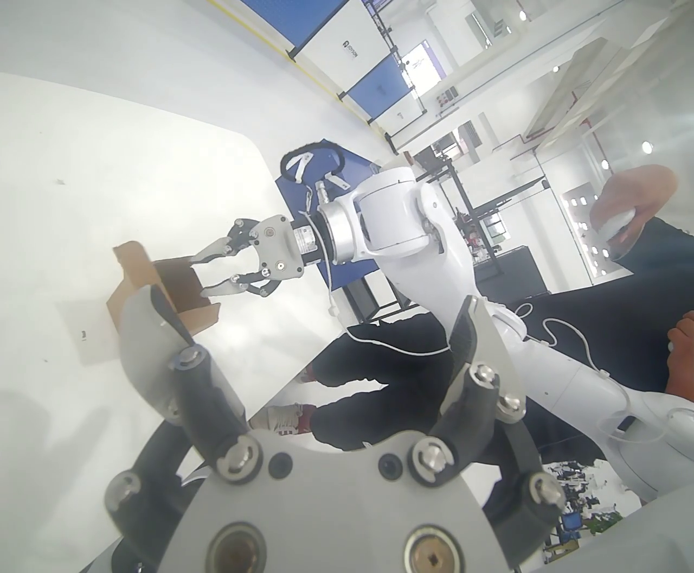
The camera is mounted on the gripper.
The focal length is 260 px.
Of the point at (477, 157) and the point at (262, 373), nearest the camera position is the point at (262, 373).
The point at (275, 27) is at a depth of 278.3 cm.
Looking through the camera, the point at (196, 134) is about 54.7 cm away.
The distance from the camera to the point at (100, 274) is 31.9 cm.
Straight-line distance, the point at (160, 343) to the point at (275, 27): 407.5 cm.
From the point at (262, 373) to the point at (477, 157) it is 724.5 cm.
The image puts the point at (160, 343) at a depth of 7.8 cm.
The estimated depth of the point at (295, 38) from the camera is 302.1 cm.
